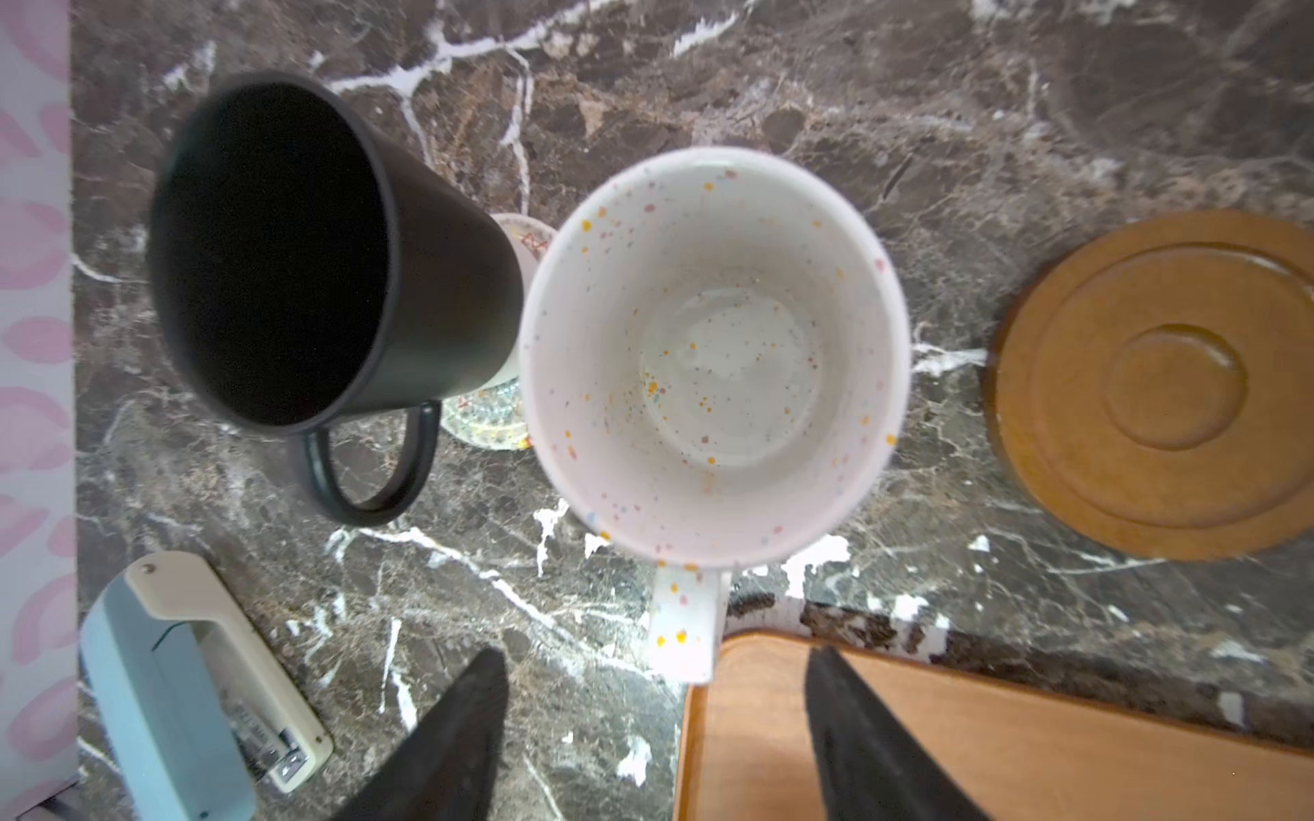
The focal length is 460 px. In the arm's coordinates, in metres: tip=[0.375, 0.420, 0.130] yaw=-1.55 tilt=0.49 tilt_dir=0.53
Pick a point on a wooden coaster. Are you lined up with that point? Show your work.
Wooden coaster: pixel (1152, 378)
Spot straight below the gripper: (677, 619)
Gap right in the picture ≈ 0.150 m
Gap up in the picture ≈ 0.060 m
Picture right, in the arm's axes = (cos(yaw), sin(yaw)) = (cos(-1.55), sin(-1.55)) = (0.021, -1.000)
Picture up, in the arm's axes = (-sin(yaw), cos(yaw)) = (1.000, 0.021)
Move = gap right × picture right + gap up × picture up = 0.150 × (0.021, -1.000) + 0.060 × (1.000, 0.021) = (0.063, -0.149) m
Goal = tip + move = (0.375, 0.420) + (0.063, -0.149) = (0.438, 0.271) m
Length of the move = √(0.063² + (-0.149)²) = 0.162 m
Lined up (within 0.02 m)? 0.162 ≥ 0.02, so no
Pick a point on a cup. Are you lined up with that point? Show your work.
Cup: pixel (714, 326)
Spot straight below the gripper: (677, 619)
Gap right in the picture ≈ -0.001 m
Gap up in the picture ≈ 0.080 m
Picture right, in the arm's axes = (cos(yaw), sin(yaw)) = (cos(-1.55), sin(-1.55)) = (0.021, -1.000)
Picture up, in the arm's axes = (-sin(yaw), cos(yaw)) = (1.000, 0.021)
Move = gap right × picture right + gap up × picture up = -0.001 × (0.021, -1.000) + 0.080 × (1.000, 0.021) = (0.080, 0.003) m
Goal = tip + move = (0.375, 0.420) + (0.080, 0.003) = (0.455, 0.423) m
Length of the move = √(0.080² + 0.003²) = 0.080 m
Lined up (within 0.02 m)? 0.080 ≥ 0.02, so no
